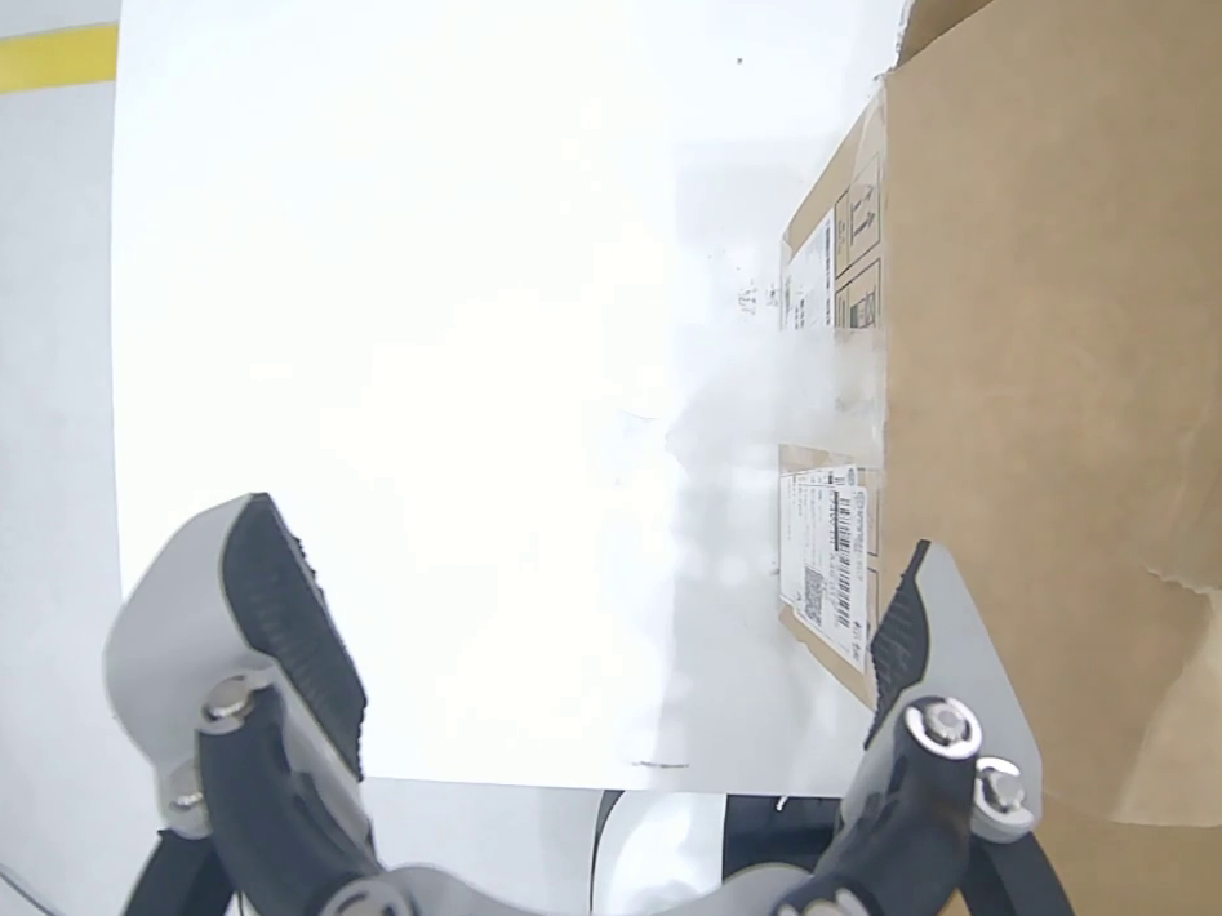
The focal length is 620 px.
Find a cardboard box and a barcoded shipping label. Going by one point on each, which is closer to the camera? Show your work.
Cardboard box: pixel (1106, 154), depth ≈ 14.2 cm
Barcoded shipping label: pixel (825, 508), depth ≈ 29.6 cm
Depths: 14.2 < 29.6
Closer to the camera: cardboard box
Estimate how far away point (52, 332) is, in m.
0.986
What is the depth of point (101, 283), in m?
0.977
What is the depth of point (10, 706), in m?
1.036
